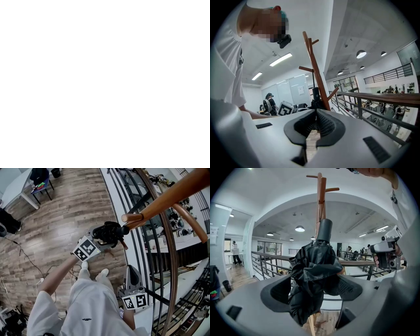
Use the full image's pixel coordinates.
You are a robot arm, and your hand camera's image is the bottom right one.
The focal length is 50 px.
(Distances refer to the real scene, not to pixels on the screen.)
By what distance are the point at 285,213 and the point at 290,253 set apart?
5.516m

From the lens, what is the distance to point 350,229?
4168mm

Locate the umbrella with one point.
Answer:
[315, 276]

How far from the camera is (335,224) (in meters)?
3.882

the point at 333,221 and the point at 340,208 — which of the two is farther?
the point at 333,221

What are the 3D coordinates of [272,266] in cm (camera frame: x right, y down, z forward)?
(-557.4, 203.7, 518.3)

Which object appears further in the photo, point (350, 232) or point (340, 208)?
point (350, 232)

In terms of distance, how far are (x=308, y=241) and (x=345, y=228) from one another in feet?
14.790

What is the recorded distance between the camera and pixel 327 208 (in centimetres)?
223.4

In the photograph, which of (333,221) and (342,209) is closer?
(342,209)

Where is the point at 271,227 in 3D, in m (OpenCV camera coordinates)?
(-4.166, -2.312, 3.616)

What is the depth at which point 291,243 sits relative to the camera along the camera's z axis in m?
6.659

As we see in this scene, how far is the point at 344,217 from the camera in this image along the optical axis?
2.839m

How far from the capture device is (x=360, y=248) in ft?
15.878

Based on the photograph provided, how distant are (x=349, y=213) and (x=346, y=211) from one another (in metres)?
0.228

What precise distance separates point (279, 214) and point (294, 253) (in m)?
5.191

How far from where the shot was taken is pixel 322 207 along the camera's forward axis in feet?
0.455

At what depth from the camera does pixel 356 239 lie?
16.591 ft
